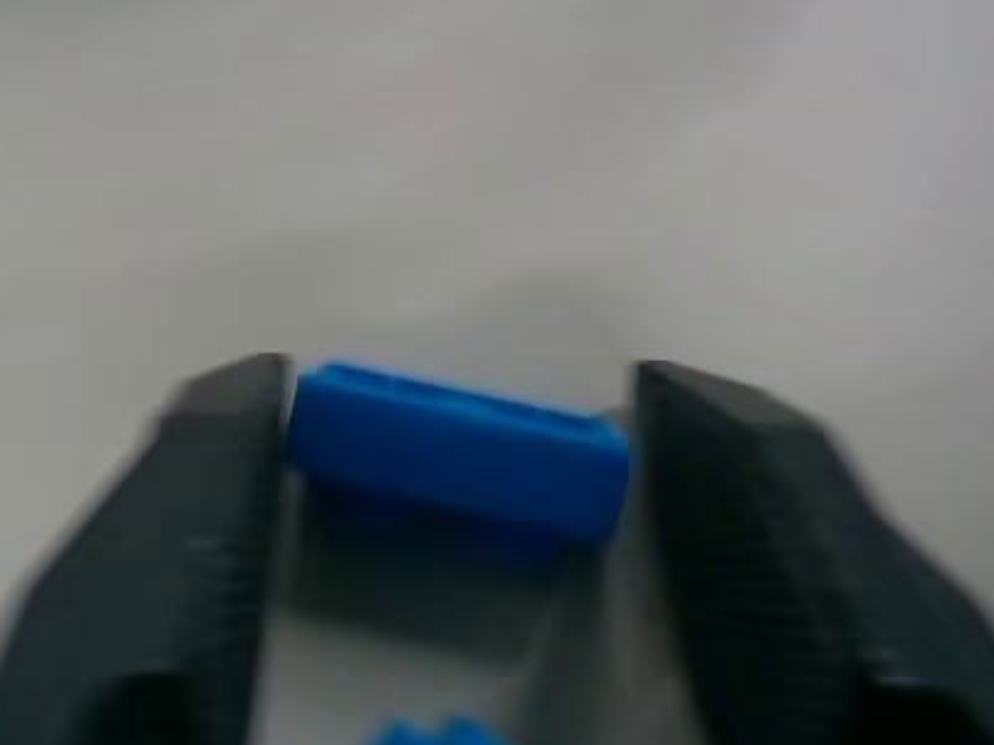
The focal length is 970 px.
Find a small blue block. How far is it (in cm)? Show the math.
Location: (456, 449)
Opposite edges: (292, 421), (624, 489)
Span in the image = sqrt((624 - 292)^2 + (489 - 421)^2) = 339 px
Physical span: about 3.3 cm
Depth = focal length * physical span / span in the image = 970 * 3.3 / 339 = 9.4 cm
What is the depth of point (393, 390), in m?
0.093
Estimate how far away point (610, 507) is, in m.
0.092
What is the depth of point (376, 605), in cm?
9.7
